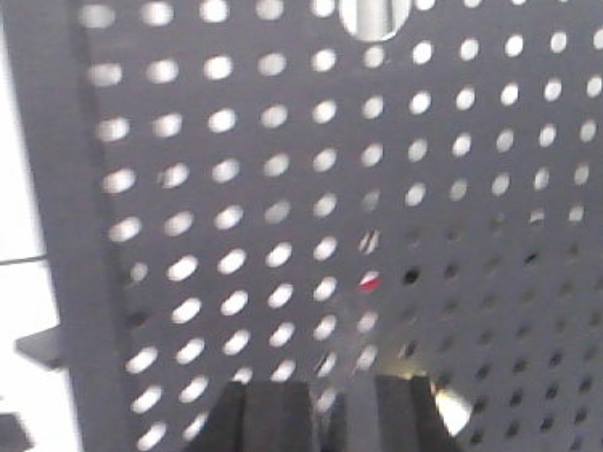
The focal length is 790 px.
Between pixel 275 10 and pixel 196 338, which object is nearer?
pixel 275 10

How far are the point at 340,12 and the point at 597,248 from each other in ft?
0.446

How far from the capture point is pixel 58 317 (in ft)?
0.811

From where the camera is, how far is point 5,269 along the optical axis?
69.0cm

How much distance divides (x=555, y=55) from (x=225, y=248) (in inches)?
4.90

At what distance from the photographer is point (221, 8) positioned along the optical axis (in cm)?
22.5

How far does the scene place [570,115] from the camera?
0.268 m

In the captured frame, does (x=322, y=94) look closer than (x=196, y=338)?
Yes

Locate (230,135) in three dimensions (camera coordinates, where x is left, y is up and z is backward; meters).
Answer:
(0.021, 0.027, -0.240)

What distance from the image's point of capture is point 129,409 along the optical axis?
0.267 m

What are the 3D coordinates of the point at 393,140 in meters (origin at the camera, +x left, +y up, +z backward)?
(-0.029, 0.027, -0.254)

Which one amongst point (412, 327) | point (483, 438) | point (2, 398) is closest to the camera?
point (412, 327)

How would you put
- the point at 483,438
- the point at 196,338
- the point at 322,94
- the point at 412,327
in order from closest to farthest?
the point at 322,94, the point at 196,338, the point at 412,327, the point at 483,438

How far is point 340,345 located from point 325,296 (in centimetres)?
2.0

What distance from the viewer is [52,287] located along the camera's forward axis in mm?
243

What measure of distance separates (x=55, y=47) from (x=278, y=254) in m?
0.093

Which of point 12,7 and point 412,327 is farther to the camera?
point 412,327

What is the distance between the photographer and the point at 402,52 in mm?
244

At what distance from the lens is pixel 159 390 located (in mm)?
268

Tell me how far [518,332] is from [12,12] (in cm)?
20.7

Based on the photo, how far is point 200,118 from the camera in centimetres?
23.5

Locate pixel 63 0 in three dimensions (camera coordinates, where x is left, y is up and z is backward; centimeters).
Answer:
(6.3, 6.0, -21.4)

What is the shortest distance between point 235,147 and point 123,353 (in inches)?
3.04
